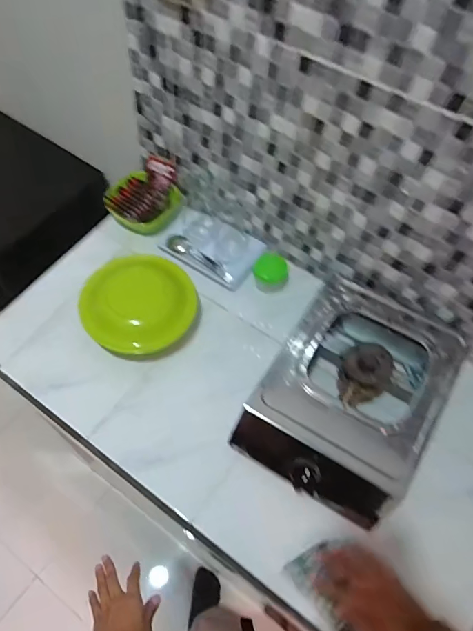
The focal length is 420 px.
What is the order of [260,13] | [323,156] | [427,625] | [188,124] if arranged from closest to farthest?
1. [427,625]
2. [260,13]
3. [323,156]
4. [188,124]

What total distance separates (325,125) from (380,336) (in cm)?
38.7

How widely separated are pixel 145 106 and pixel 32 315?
500mm

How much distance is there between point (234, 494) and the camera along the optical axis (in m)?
0.729

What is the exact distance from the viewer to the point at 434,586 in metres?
0.654

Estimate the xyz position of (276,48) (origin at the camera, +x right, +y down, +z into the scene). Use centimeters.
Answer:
(5.3, -39.1, 71.2)

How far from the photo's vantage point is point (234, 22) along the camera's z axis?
71.8 centimetres

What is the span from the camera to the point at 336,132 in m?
0.744

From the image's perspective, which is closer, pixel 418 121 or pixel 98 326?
pixel 418 121

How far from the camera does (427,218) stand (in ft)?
2.464

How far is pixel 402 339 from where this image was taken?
829 mm

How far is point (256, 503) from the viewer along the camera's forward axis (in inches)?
28.29

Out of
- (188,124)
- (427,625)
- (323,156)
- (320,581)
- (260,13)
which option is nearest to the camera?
(427,625)

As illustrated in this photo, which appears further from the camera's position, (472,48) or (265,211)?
(265,211)

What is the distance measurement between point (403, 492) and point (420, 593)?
0.179 m

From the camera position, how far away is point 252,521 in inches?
27.88

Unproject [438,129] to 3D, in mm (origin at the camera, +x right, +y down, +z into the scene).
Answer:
(271, -245, 659)

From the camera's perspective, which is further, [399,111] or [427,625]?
[399,111]

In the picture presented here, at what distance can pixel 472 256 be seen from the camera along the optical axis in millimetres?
749

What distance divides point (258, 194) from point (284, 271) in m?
0.166

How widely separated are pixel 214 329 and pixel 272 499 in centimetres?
35.5

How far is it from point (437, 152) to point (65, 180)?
1.279 m

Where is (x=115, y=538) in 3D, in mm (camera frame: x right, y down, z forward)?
(-418, 771, 1299)
